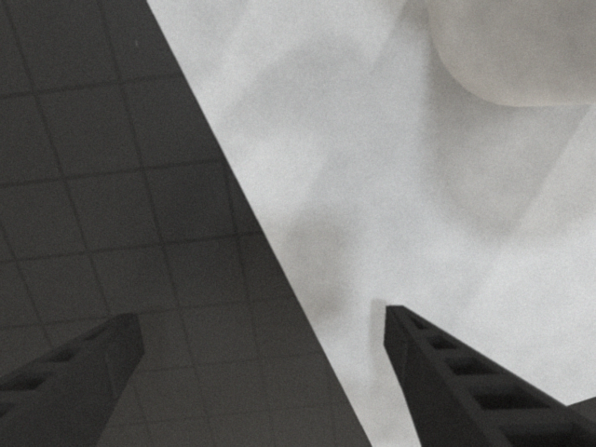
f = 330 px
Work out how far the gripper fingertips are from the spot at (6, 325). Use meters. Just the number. 0.103
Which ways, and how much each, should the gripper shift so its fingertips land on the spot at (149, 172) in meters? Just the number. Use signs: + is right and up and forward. (-0.038, +0.046, +0.021)
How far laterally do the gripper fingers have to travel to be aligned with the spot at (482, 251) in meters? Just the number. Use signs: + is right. +0.078
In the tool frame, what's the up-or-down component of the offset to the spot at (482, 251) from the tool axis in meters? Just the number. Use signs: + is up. +0.017
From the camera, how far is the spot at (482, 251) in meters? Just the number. 0.120
